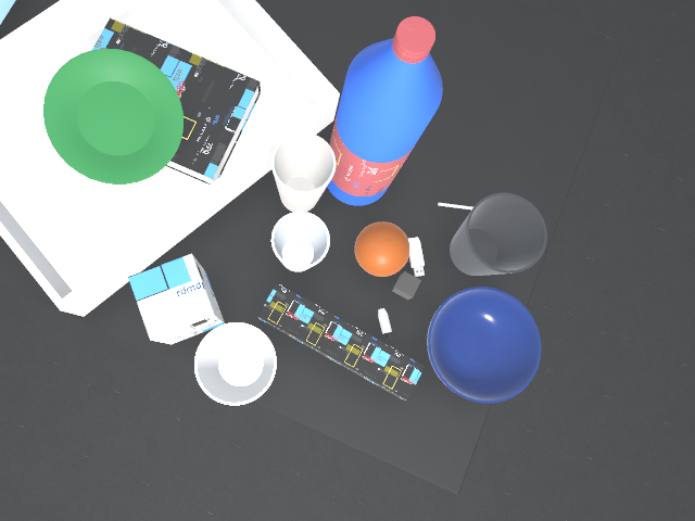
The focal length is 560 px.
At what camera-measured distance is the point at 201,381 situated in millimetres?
568

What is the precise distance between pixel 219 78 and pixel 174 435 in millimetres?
999

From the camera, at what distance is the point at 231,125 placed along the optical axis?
683mm

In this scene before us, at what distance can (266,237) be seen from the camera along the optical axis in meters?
0.70

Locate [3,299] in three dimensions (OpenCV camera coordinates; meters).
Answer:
(-0.886, 0.100, 1.387)

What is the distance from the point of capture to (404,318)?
2.301 ft

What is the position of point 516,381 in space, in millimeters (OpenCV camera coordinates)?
(197, 142, 667)

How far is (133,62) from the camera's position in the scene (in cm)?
63.3

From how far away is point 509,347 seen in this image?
0.70 m

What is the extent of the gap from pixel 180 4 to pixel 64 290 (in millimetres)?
409

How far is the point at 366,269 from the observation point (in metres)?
0.67

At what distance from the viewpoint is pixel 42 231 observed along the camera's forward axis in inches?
26.04

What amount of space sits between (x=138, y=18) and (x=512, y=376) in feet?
2.17

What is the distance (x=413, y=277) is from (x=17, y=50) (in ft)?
1.80

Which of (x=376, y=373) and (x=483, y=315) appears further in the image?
(x=483, y=315)

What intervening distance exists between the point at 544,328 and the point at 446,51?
3.257 feet

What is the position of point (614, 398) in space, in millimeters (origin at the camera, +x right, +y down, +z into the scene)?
(712, 371, 1543)

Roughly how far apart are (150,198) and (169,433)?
2.910 feet

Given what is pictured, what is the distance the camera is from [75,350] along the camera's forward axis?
1.39 meters
